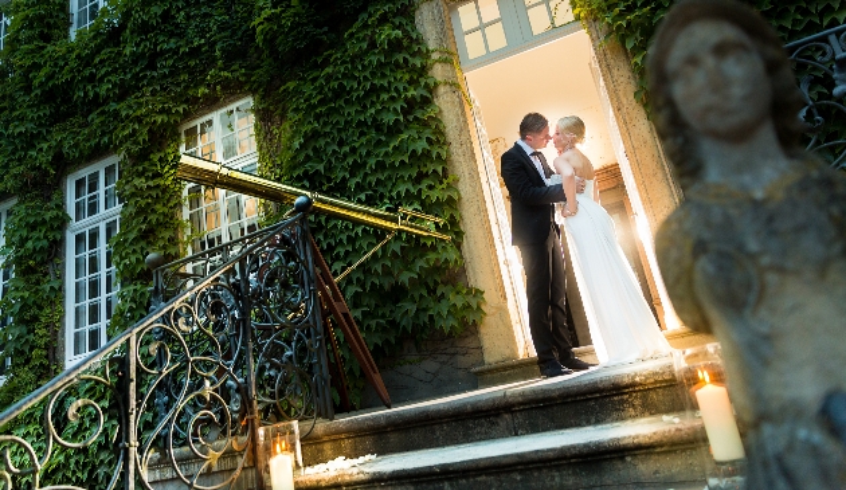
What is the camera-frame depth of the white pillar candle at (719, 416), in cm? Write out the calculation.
Edge pixels: (705, 370), (729, 461)
Physical span across the view ≈ 17.7 cm
Span in the image = √((729 − 705)² + (461 − 370)²) = 94 px
Focal length ≈ 540 px
Depth = focal length × physical span ÷ span in the image = 540 × 17.7 ÷ 94 = 101.7 cm
